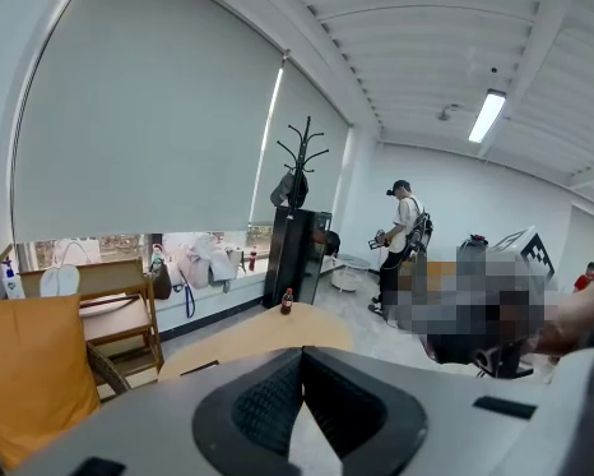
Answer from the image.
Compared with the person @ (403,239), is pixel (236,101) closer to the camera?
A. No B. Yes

B. Yes

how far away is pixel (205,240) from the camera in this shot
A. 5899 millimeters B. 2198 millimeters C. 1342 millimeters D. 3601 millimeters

C. 1342 millimeters

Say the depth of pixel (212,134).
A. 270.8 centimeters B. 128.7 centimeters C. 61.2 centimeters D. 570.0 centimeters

B. 128.7 centimeters

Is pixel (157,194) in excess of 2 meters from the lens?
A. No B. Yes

A. No

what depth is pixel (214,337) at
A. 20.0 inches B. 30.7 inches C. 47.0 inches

B. 30.7 inches

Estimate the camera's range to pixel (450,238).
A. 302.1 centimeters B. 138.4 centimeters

A. 302.1 centimeters

